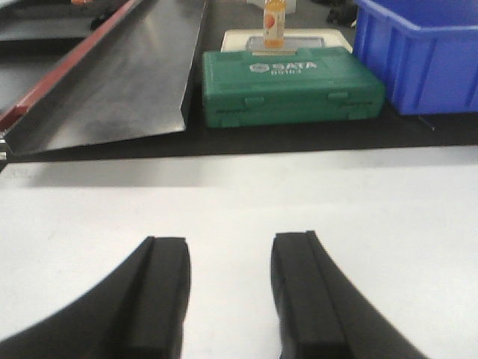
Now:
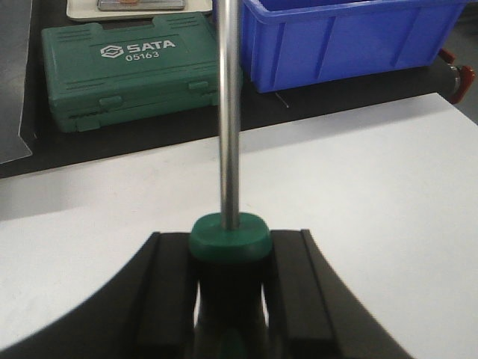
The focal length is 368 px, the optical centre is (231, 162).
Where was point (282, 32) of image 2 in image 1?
[433, 49]
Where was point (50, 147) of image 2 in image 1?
[195, 138]
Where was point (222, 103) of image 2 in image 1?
moved
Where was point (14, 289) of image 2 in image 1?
hidden
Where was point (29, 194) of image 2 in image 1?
[172, 172]
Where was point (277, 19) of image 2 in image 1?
[429, 35]
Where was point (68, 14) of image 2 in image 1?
[222, 51]
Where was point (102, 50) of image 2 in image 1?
[251, 66]
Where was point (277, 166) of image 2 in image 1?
[418, 182]
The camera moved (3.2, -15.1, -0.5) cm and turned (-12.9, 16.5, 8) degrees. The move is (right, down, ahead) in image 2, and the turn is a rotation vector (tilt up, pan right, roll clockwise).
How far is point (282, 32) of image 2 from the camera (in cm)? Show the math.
Same point in image 1: (433, 49)
Lens distortion: small
Corrected for the turn = (433, 49) rotated by (12.9, -16.5, -8) degrees = (302, -53)
Shift in y = -53 − 32 = -85 px
Pixels from centre = -53 − 162 = -215 px
Depth = (focal length × move down − pixels from centre × move ahead) / shift = (368 × (-15.1) − (-215) × (-0.5)) / (-85) = (-5556.8 − 107.5) / (-85) = -5664.3 / (-85) = 66.6 cm
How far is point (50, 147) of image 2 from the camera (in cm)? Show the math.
Same point in image 1: (195, 138)
Lens distortion: small
Corrected for the turn = (195, 138) rotated by (12.9, -16.5, -8) degrees = (68, 61)
Shift in y = 61 − 147 = -86 px
Pixels from centre = 61 − 162 = -101 px
Depth = (focal length × move down − pixels from centre × move ahead) / shift = (368 × (-15.1) − (-101) × (-0.5)) / (-86) = (-5556.8 − 50.5) / (-86) = -5607.3 / (-86) = 65.2 cm
